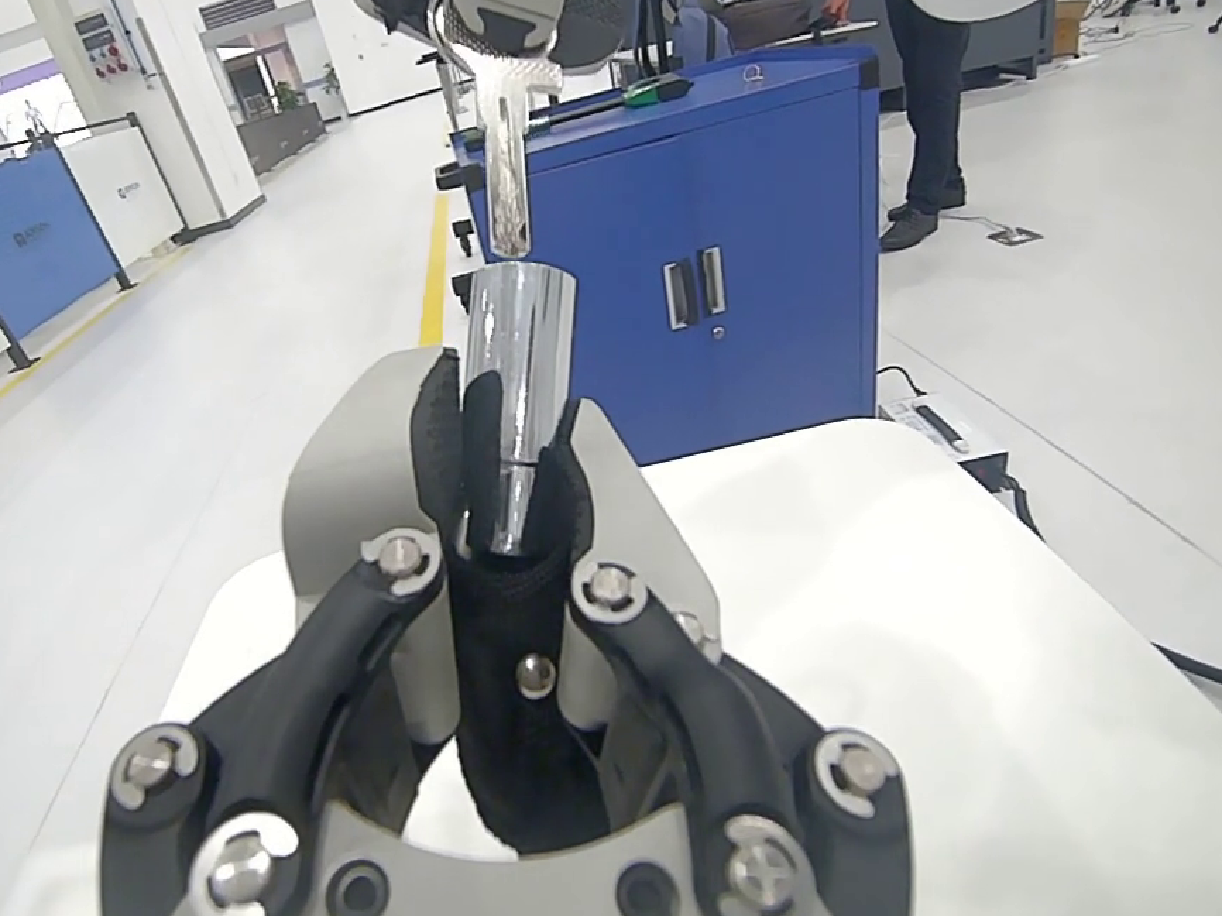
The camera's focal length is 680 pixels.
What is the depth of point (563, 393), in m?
0.120
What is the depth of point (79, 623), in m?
1.607
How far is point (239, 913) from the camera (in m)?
0.055
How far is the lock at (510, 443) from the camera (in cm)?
12.2
